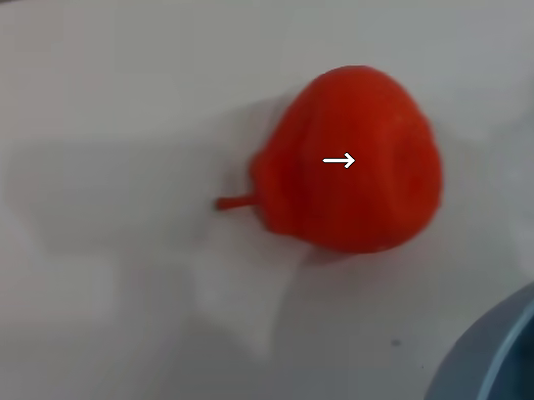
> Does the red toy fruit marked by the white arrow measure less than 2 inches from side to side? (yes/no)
no
